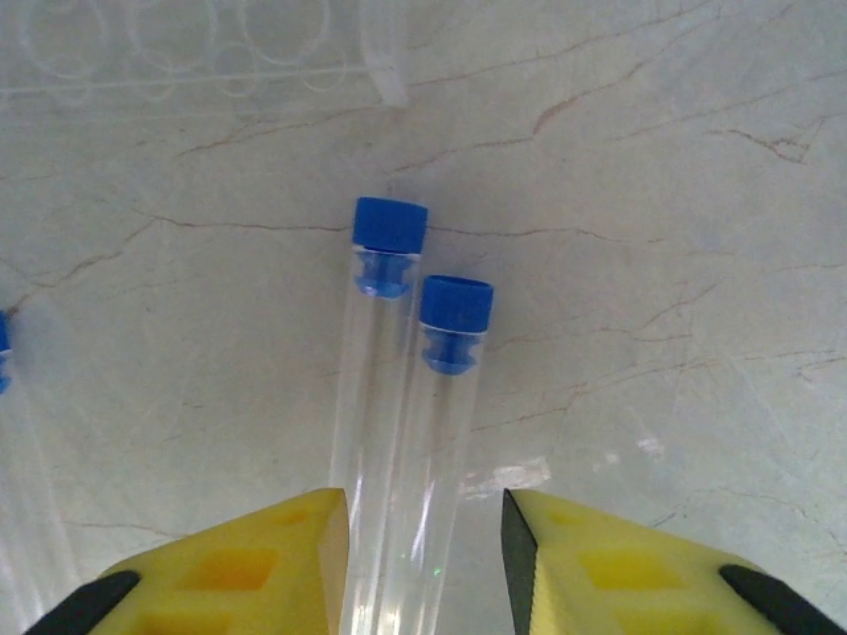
Input: Hey, how wide's the blue lid near (387, 225)? Round it.
Output: Approximately 1 cm
